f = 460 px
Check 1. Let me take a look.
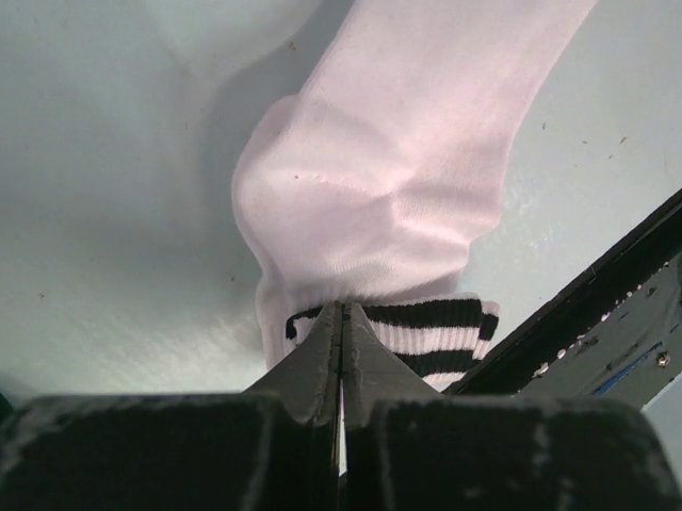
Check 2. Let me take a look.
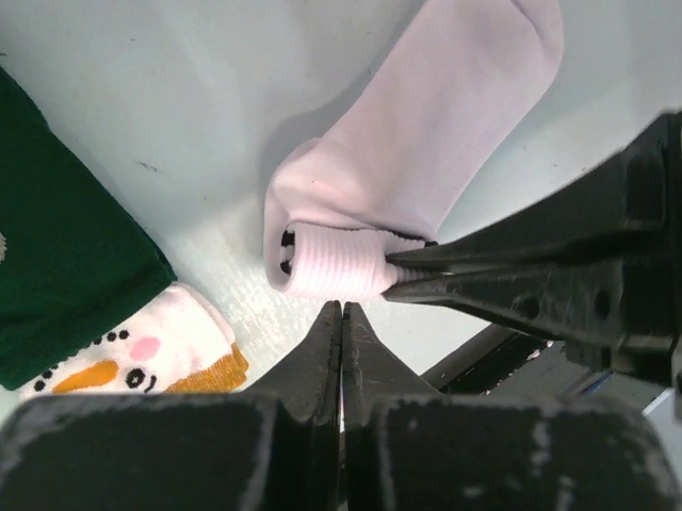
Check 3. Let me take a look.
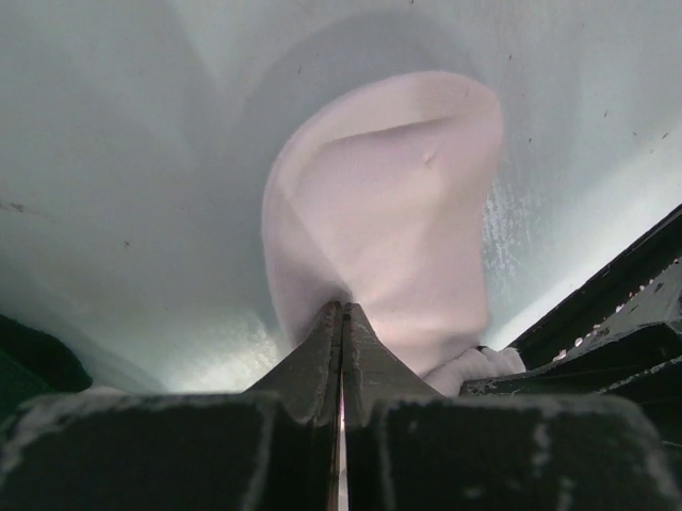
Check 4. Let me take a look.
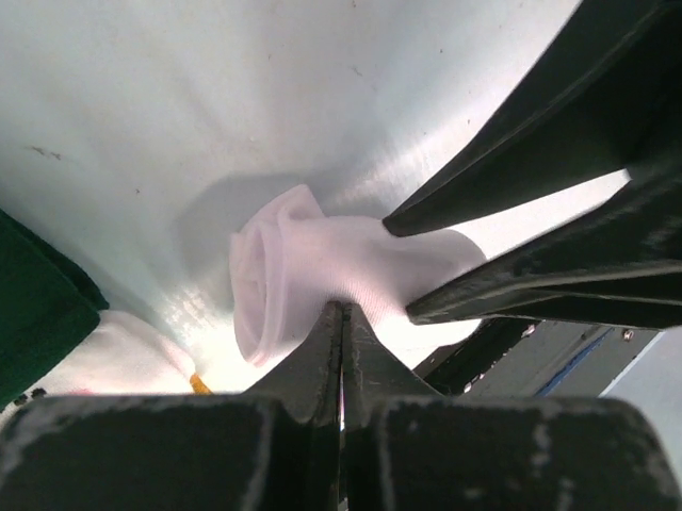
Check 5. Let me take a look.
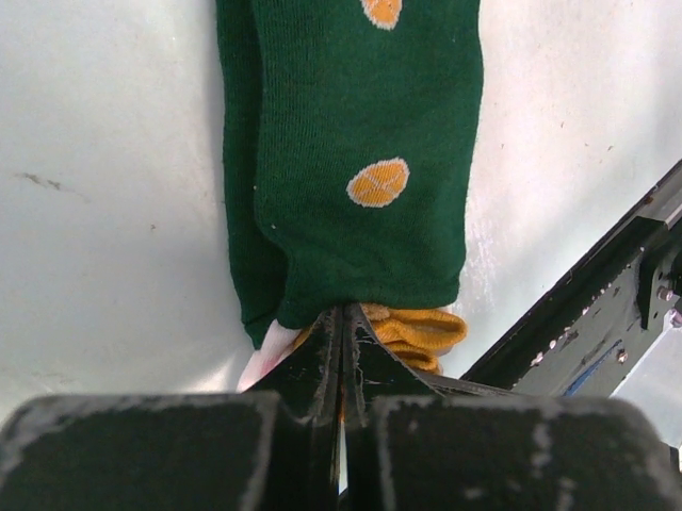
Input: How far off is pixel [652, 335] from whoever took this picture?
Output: 364 mm
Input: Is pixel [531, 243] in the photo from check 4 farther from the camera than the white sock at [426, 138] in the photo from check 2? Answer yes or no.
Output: no
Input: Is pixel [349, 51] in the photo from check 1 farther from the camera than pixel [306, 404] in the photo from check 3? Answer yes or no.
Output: yes
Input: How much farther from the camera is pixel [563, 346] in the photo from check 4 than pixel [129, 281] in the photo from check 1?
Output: 168 mm
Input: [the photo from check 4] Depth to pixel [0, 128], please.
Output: 120 mm
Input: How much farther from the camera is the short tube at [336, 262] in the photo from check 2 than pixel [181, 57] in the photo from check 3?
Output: 91 mm
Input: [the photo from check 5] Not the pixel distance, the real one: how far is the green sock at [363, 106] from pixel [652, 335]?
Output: 363 mm
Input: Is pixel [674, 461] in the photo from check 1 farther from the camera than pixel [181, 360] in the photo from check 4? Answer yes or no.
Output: yes
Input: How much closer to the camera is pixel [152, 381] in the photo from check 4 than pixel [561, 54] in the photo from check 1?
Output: 25 mm
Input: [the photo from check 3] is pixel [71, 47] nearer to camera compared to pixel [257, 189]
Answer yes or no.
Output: yes
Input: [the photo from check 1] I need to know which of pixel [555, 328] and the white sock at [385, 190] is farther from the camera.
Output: pixel [555, 328]
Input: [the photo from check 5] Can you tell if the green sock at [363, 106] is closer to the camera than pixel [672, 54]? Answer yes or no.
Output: yes
